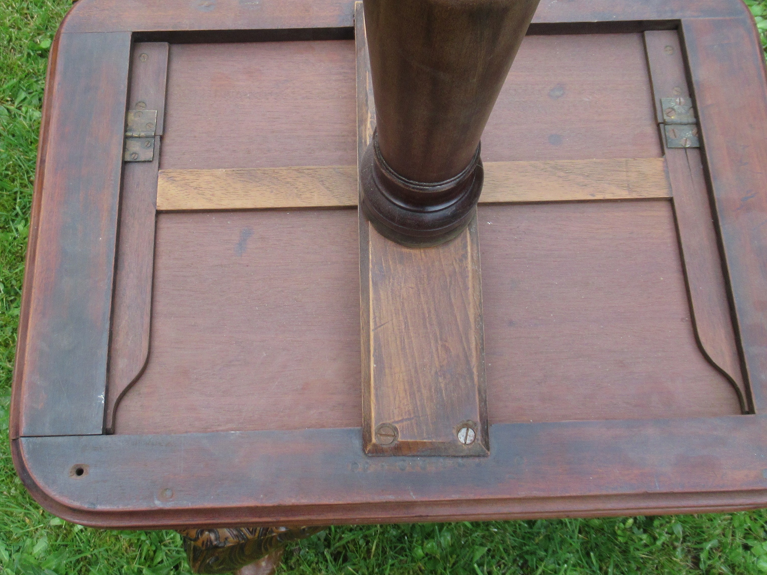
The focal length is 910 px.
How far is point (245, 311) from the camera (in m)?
0.617
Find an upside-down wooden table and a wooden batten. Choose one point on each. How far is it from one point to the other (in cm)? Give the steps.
Upside-down wooden table: at (272, 267), depth ≈ 62.8 cm
Wooden batten: at (345, 185), depth ≈ 64.3 cm
Gap in the image plane ≈ 7.6 cm
Depth gap = 64.3 − 62.8 = 1.5 cm
Total distance = √(gap in the image plane² + depth gap²) = √(7.6² + 1.5²) = 7.7 cm
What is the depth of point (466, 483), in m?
0.575
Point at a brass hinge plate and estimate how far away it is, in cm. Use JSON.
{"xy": [140, 136], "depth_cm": 65.1}
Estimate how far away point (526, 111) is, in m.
0.680
